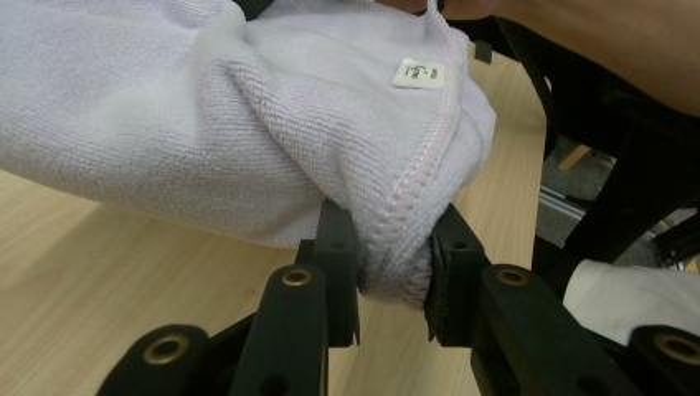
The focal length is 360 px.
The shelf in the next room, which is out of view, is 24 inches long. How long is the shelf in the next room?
24 inches
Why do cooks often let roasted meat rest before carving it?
Resting helps the meat keep more of its juices when it is cut.
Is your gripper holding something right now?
Yes, it is.
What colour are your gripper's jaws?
Black
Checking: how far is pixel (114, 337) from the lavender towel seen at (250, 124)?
14.2 centimetres
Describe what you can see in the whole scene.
Your dark gripper jaws are pinching the edge of a pale lavender cloth with a small label, above a light wooden table. Part of a person's arm is visible at the upper right, with dark objects and the floor beyond the table.
